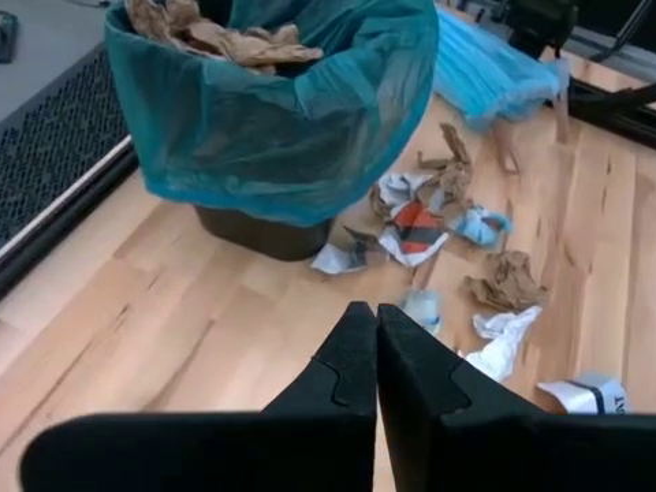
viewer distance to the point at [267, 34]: 39 centimeters
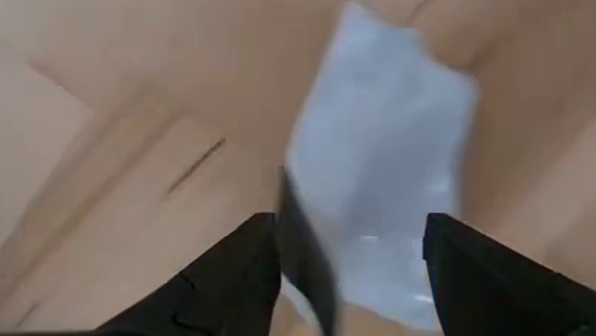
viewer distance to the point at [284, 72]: 13 centimeters
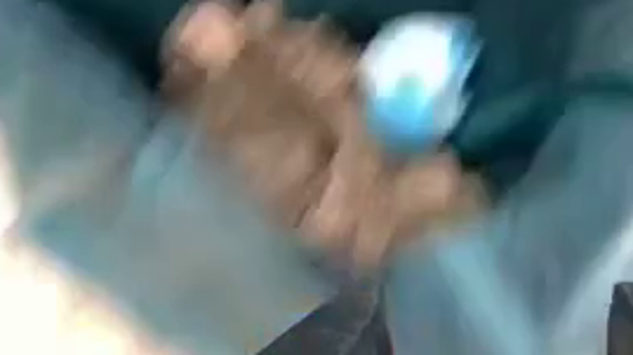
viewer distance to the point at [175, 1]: 29 centimeters
